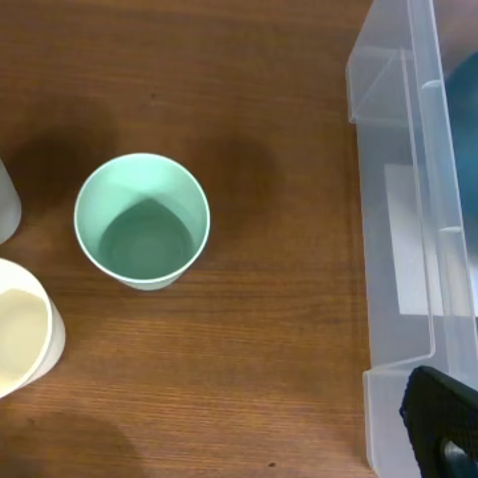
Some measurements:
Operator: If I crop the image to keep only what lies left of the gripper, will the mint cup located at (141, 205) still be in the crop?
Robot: Yes
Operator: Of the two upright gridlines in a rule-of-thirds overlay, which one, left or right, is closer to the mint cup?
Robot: Left
